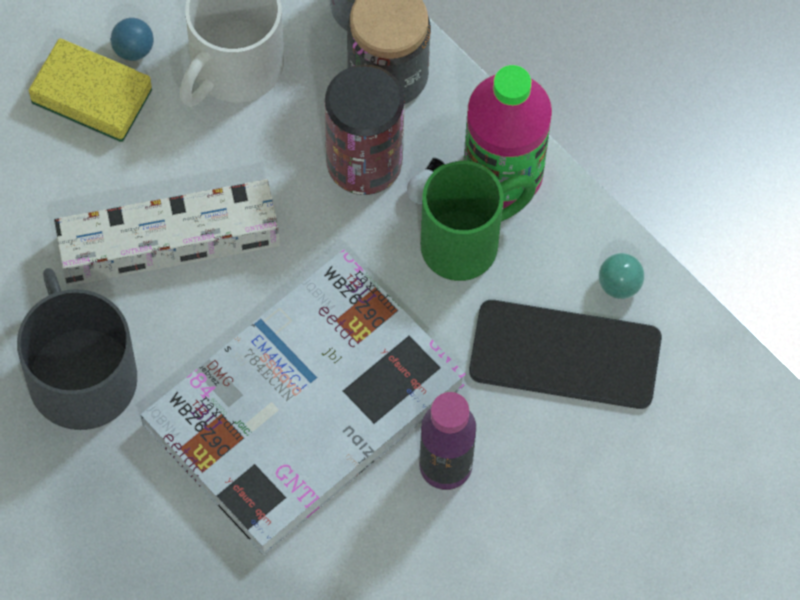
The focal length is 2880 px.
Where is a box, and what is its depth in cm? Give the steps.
Position in the image: (167, 232)
Edges: (60, 252), (274, 212)
Span in pixels = sqrt((274 - 60)^2 + (252 - 212)^2) = 218 px
Real span: about 18.1 cm
Distance from the camera = focal length * real span / span in pixels = 2880 * 18.1 / 218 = 239.1 cm
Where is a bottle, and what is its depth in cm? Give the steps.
Position in the image: (509, 127)
Edges: (466, 121), (549, 132)
Span in pixels = sqrt((549 - 466)^2 + (132 - 121)^2) = 84 px
Real span: about 6.9 cm
Distance from the camera = focal length * real span / span in pixels = 2880 * 6.9 / 84 = 236.6 cm
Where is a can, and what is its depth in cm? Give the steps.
Position in the image: (364, 129)
Edges: (325, 130), (403, 130)
Span in pixels = 403 - 325 = 78 px
Real span: about 6.5 cm
Distance from the camera = focal length * real span / span in pixels = 2880 * 6.5 / 78 = 240.0 cm
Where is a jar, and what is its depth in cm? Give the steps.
Position in the image: (392, 40)
Edges: (347, 52), (429, 52)
Span in pixels = 429 - 347 = 82 px
Real span: about 7.0 cm
Distance from the camera = focal length * real span / span in pixels = 2880 * 7.0 / 82 = 245.9 cm
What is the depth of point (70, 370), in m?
2.399
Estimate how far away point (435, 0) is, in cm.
356.6
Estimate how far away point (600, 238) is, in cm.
245.7
